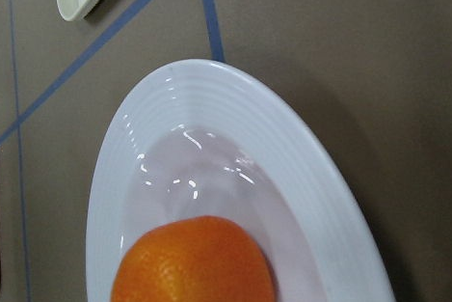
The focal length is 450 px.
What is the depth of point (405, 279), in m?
0.16
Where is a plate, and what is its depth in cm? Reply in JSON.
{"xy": [201, 141], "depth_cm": 20.9}
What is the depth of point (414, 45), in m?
0.16
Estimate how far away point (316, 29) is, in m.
0.19
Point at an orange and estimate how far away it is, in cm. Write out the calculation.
Location: (198, 269)
Endpoints: (119, 269), (268, 269)
Size in pixels = 268 − 119 = 149 px
Actual size ≈ 6.2 cm
Distance from the camera = focal length × actual size ÷ size in pixels = 450 × 6.2 ÷ 149 = 18.7 cm
